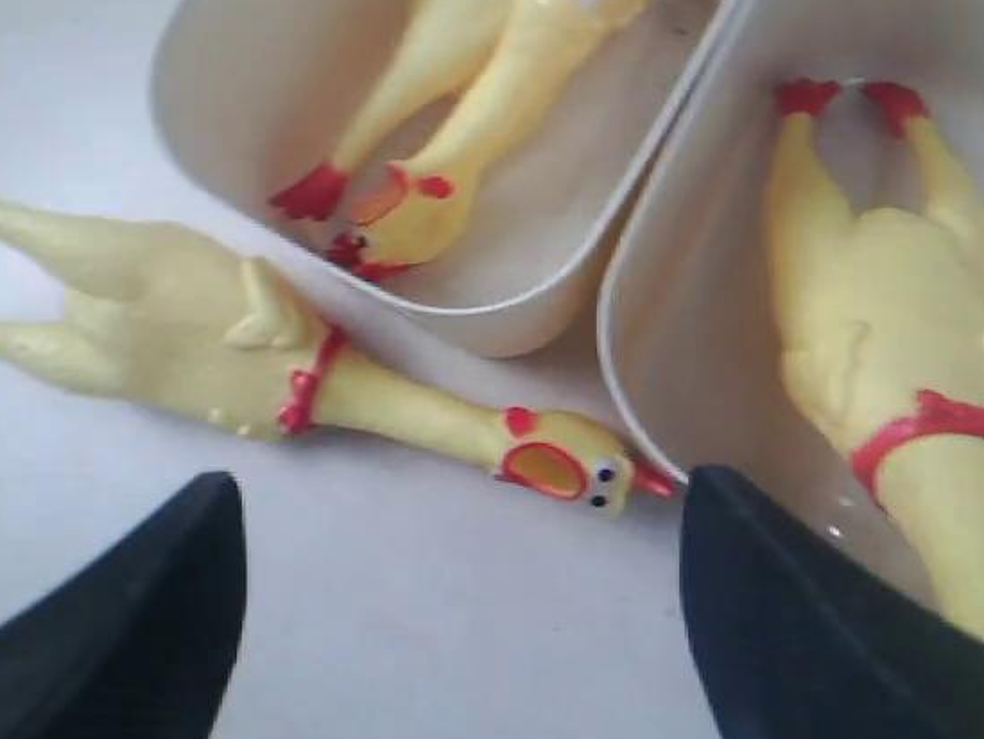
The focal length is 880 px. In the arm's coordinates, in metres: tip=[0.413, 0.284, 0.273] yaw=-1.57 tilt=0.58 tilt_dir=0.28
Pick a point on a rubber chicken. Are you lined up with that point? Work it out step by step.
Rubber chicken: pixel (181, 325)
Where the gripper would land: (557, 497)
Gap right in the image ~ -0.159 m
Gap up in the image ~ 0.069 m
Image right, in the arm's axes = (cos(yaw), sin(yaw)) = (cos(-1.57), sin(-1.57)) = (0.001, -1.000)
Image up, in the arm's axes = (-sin(yaw), cos(yaw)) = (1.000, 0.001)
Move = gap right * image right + gap up * image up = -0.159 * (0.001, -1.000) + 0.069 * (1.000, 0.001) = (0.069, 0.159) m
Target = tip + move = (0.413, 0.284) + (0.069, 0.159) = (0.482, 0.443) m
Length of the move = sqrt(0.069**2 + 0.159**2) = 0.173 m
Lined up (within 0.02 m)? 0.173 >= 0.02, so no
